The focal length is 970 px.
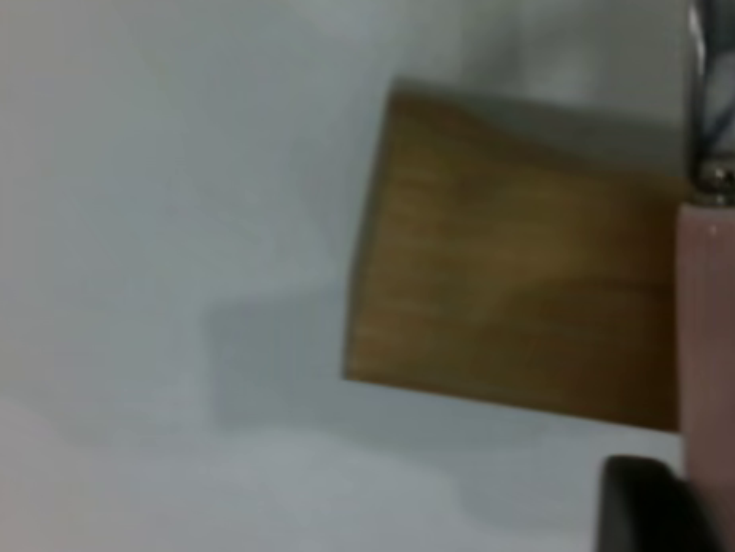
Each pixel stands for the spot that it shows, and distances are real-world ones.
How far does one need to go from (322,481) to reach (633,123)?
0.09 meters

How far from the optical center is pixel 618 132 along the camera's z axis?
0.560ft

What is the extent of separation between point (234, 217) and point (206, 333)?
0.02 meters

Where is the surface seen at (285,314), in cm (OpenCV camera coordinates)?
(-1.5, 0.7, 18.2)

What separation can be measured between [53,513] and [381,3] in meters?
0.12

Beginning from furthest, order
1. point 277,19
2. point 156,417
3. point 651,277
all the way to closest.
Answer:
point 156,417, point 277,19, point 651,277

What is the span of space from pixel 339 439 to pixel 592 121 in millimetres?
77

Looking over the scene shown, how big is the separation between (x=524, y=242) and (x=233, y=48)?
6.2cm

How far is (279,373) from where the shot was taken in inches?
7.33

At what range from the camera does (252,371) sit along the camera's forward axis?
18.6cm

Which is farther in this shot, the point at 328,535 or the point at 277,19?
the point at 328,535

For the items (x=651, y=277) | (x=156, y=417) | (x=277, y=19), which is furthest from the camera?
(x=156, y=417)

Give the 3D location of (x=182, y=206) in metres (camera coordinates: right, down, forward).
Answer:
(-0.034, -0.013, 0.175)

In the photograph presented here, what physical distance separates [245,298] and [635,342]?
74mm

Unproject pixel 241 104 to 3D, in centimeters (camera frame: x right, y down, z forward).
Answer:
(-2.2, -3.0, 16.8)

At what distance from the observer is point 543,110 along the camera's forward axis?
172mm

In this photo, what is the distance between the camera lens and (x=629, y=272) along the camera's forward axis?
139 mm

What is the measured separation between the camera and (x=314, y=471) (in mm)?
194

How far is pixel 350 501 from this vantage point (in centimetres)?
19.6

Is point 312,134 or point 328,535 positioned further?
point 328,535

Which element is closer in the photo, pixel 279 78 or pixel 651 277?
pixel 651 277

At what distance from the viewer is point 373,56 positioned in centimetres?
16.5

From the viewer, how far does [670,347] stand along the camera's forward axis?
14.0cm
